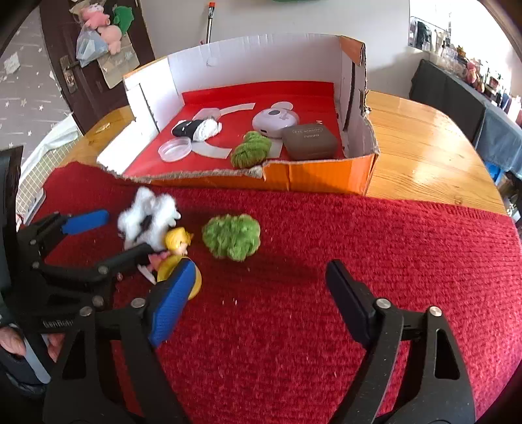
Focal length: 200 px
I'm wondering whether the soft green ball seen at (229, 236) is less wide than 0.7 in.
no
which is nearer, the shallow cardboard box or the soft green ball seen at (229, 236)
the soft green ball
